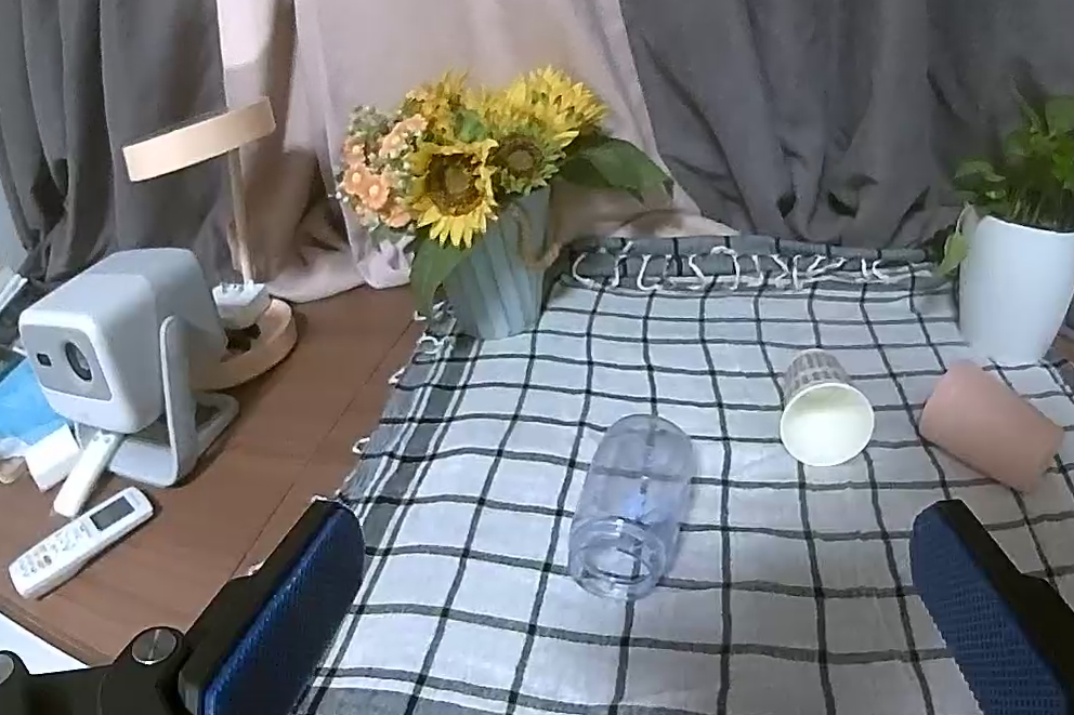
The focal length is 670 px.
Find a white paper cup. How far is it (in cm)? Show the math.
Pixel: (827, 414)
Edges: (780, 439), (854, 385)
Apparent size = sqrt((854 - 780)**2 + (439 - 385)**2) = 92 px
Physical size ~ 6.9 cm
Depth = focal length * physical size / apparent size = 670 * 6.9 / 92 = 50.2 cm
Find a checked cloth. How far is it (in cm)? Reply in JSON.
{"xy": [780, 712], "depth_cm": 31.1}
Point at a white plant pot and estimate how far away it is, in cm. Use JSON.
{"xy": [1020, 273], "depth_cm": 55.3}
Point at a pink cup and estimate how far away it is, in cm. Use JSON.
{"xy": [971, 414], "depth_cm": 45.7}
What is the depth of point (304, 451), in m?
0.537
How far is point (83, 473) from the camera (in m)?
0.456
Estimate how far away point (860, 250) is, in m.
0.763
